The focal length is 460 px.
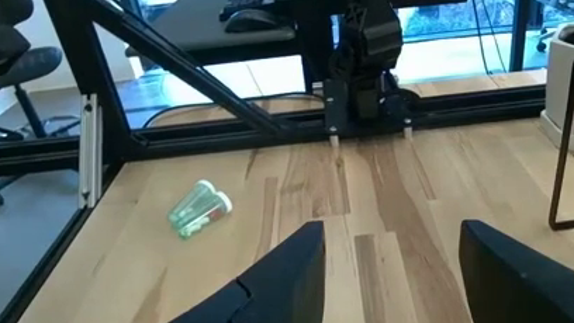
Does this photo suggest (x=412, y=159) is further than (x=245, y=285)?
Yes

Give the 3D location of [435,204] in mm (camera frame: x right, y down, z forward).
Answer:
(169, 49, 498)

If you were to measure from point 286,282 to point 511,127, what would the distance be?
0.634 meters

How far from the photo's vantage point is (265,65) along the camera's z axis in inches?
40.40

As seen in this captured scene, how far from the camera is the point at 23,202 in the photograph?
2325 mm

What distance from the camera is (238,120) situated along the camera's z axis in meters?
0.720

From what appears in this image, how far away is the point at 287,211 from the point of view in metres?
0.532

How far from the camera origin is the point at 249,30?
1.002 meters

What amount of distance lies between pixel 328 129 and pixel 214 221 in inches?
8.28

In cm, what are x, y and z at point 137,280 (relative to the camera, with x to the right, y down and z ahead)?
(-14.5, 11.7, 47.4)

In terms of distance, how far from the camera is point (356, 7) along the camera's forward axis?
57.0cm

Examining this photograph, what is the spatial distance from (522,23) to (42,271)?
2.686m

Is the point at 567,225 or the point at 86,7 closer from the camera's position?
the point at 567,225

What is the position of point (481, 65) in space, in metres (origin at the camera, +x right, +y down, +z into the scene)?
(1.284, -0.638, 2.843)

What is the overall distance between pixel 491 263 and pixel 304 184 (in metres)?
0.494

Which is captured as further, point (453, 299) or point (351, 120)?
point (351, 120)

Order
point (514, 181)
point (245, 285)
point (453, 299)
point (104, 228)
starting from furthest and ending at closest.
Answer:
point (104, 228) → point (514, 181) → point (453, 299) → point (245, 285)

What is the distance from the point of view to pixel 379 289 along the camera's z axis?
1.334 ft

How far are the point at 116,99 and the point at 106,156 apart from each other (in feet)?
0.280

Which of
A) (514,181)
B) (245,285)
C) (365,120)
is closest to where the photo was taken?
(245,285)

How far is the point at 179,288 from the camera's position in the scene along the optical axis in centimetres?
45.4

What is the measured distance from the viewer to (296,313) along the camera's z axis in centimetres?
7.2

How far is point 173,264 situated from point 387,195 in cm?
24.4
